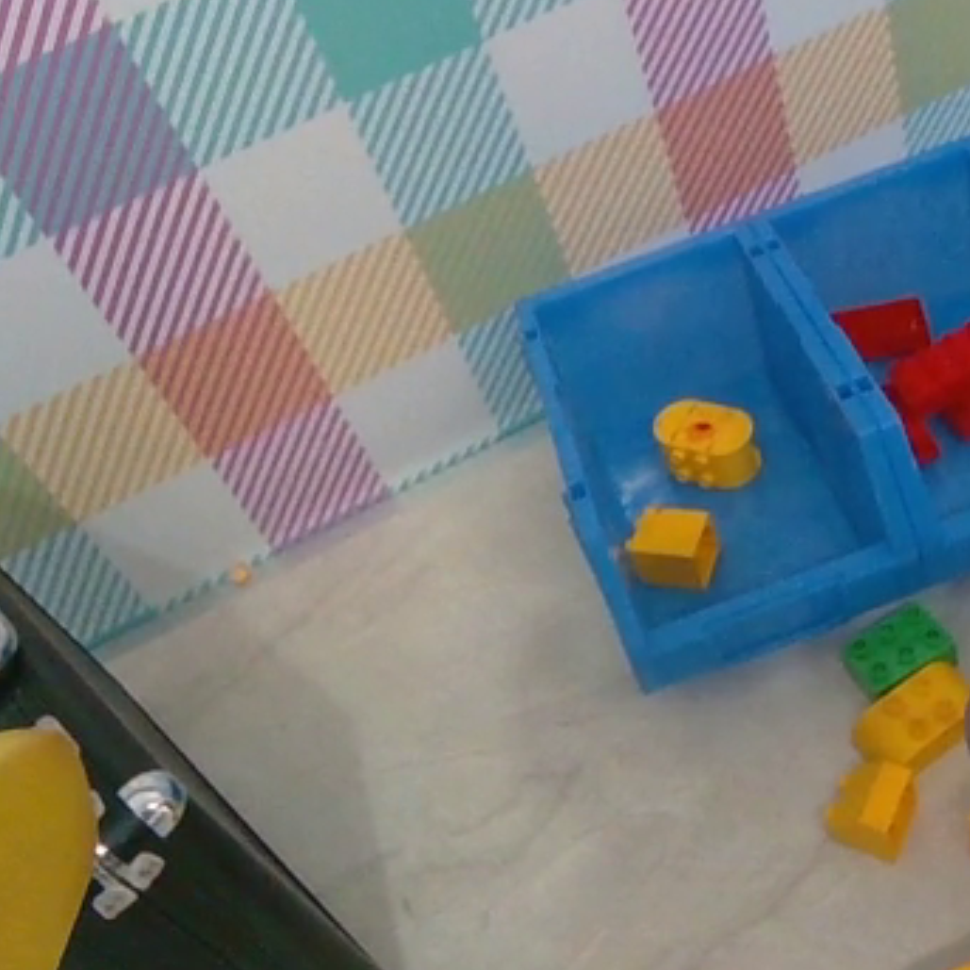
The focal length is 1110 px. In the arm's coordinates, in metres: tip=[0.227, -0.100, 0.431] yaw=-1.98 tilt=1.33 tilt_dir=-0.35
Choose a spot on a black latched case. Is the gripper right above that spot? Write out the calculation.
Black latched case: at (199, 940)
Spot straight below the gripper: below the image
Offset right in the image ≈ -0.225 m
Offset up in the image ≈ 0.121 m
Image right, in the arm's axes = (cos(yaw), sin(yaw)) = (cos(-1.98), sin(-1.98)) = (-0.398, -0.917)
Image up, in the arm's axes = (-sin(yaw), cos(yaw)) = (0.917, -0.398)
Move = offset right · image right + offset up · image up = -0.225 · (-0.398, -0.917) + 0.121 · (0.917, -0.398) = (0.201, 0.158) m
Target = tip + move = (0.227, -0.100) + (0.201, 0.158) = (0.428, 0.058) m
Distance to move = √(0.201² + 0.158²) = 0.256 m
Lined up (within 0.02 m)? 0.256 ≥ 0.02, so no
